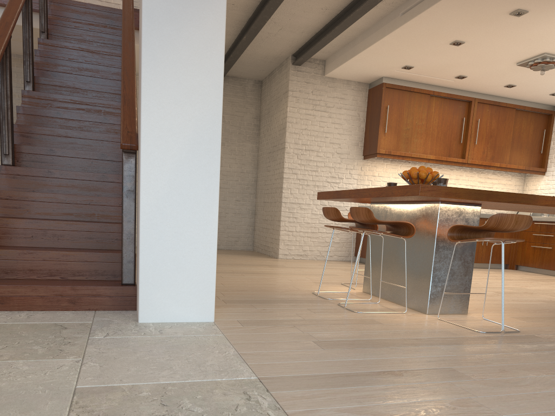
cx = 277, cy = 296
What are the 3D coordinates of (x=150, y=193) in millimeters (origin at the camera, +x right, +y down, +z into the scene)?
(-715, -579, 2657)

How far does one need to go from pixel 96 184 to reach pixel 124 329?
1.73m

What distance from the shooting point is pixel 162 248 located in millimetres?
2731

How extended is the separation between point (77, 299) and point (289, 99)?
5.29 m

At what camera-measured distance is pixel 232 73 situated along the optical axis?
8.15m

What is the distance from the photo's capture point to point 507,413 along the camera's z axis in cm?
174

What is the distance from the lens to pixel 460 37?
5.41 metres

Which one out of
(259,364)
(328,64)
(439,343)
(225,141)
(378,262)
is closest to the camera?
(259,364)

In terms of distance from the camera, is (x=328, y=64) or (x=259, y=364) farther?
(x=328, y=64)

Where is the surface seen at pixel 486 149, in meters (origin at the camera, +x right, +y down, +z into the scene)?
(3.47, -2.43, 7.82)

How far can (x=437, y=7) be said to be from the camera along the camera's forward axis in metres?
4.72

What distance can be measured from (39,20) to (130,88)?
267 centimetres

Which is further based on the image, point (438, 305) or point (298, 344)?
point (438, 305)

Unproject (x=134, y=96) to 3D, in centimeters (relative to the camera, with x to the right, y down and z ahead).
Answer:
(-100, -139, 329)

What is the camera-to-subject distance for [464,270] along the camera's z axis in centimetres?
360

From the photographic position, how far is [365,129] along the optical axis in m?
7.53

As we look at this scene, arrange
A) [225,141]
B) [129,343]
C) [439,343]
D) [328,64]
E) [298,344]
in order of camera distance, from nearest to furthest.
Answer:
[129,343], [298,344], [439,343], [328,64], [225,141]

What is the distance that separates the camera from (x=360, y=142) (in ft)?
24.8

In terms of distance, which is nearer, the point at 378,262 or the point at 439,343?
the point at 439,343

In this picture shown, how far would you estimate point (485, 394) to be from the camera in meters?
1.92

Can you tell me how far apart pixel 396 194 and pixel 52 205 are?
250 centimetres

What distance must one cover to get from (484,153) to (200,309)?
6.76 meters

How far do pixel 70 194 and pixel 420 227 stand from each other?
2764 millimetres
